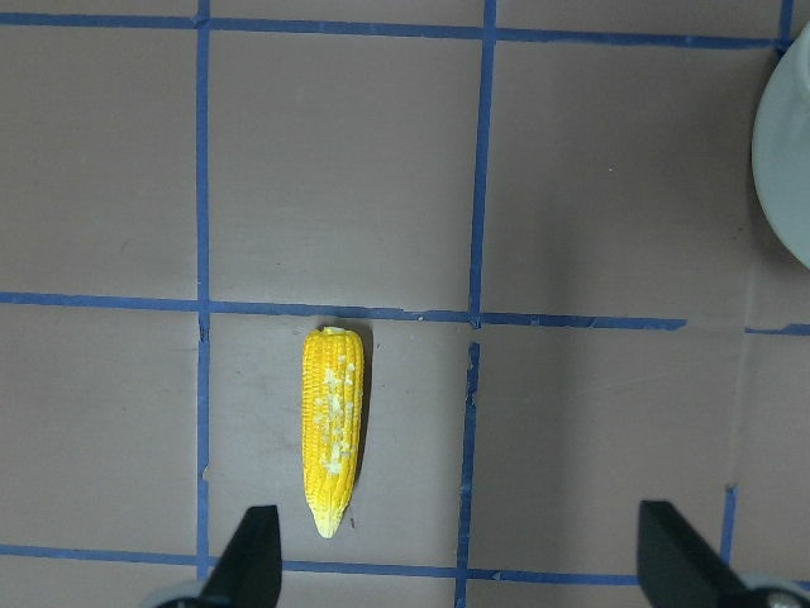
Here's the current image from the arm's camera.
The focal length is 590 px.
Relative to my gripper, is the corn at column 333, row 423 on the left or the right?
I'm going with left.
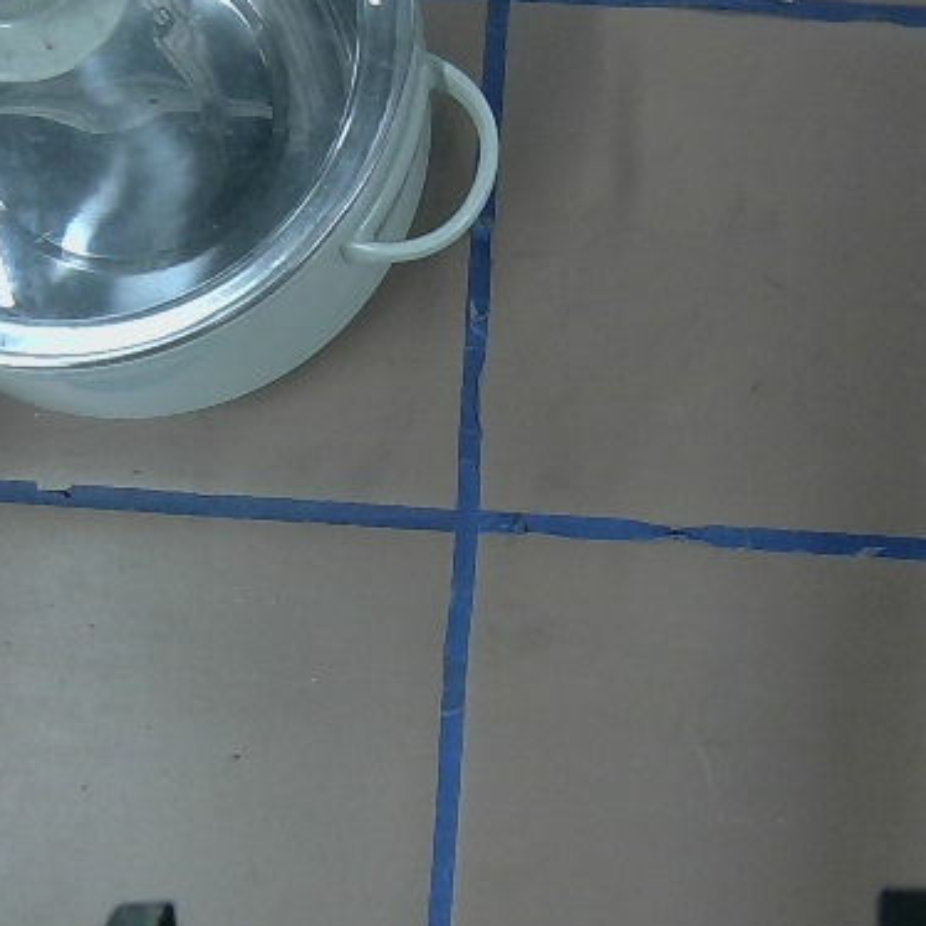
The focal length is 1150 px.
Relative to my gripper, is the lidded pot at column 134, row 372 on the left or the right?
I'm going with left.
